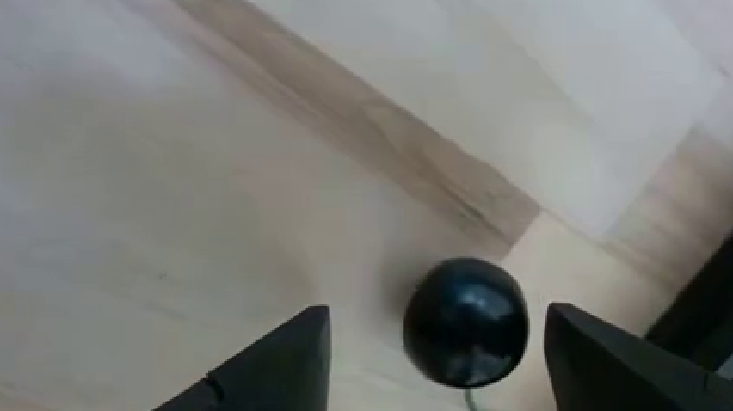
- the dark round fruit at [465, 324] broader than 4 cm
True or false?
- False.
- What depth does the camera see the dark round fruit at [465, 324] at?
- 10.5 cm.
